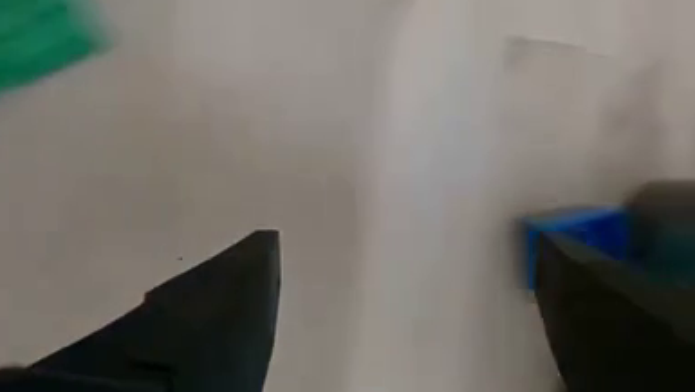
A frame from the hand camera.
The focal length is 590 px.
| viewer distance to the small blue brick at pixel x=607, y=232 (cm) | 22.7 |
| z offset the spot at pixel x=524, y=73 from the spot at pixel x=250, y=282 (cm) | 14.5 |
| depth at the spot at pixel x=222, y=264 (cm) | 8.7 |
